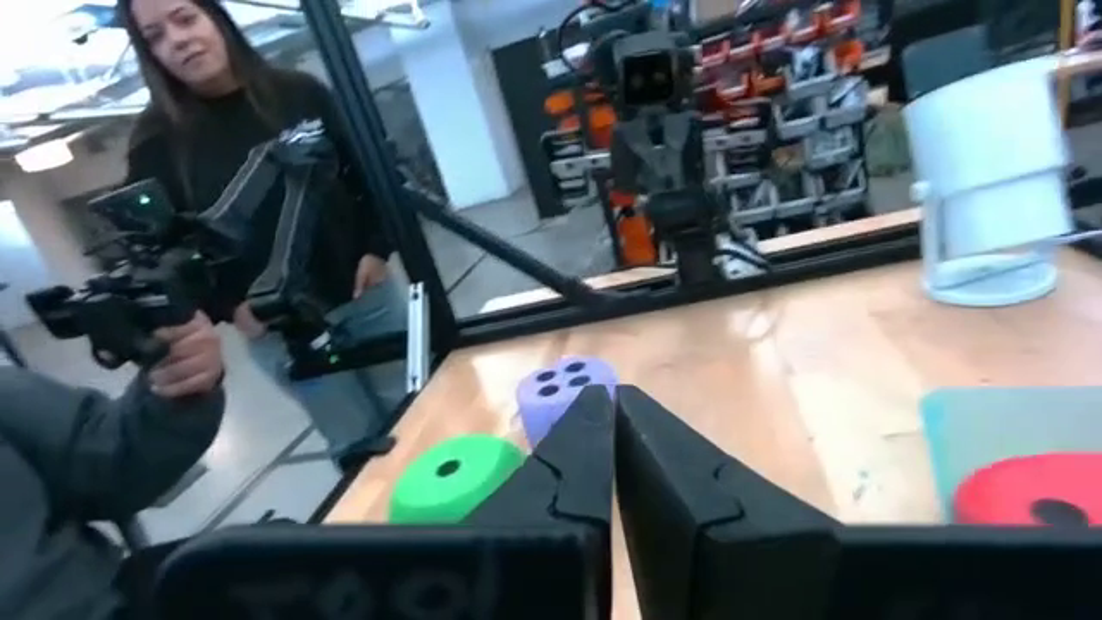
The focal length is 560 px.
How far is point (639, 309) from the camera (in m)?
0.720
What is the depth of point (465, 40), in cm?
425.3
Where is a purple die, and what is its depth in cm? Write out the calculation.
Position in the image: (548, 388)
Edges: (522, 417), (604, 363)
Span in pixels = sqrt((604 - 522)**2 + (417 - 363)**2) = 98 px
Real span ~ 7.9 cm
Distance = focal length * real span / span in pixels = 560 * 7.9 / 98 = 45.1 cm
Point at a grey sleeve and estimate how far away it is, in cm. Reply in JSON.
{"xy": [109, 448], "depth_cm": 54.8}
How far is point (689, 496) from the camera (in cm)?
6.3
